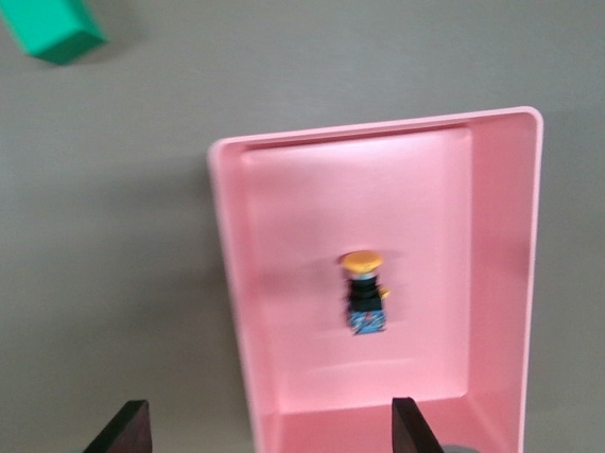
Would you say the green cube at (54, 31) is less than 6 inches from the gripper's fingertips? nope
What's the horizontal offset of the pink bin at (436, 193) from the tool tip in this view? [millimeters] right 151 millimeters
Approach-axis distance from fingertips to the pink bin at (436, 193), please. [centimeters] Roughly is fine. 26 centimeters
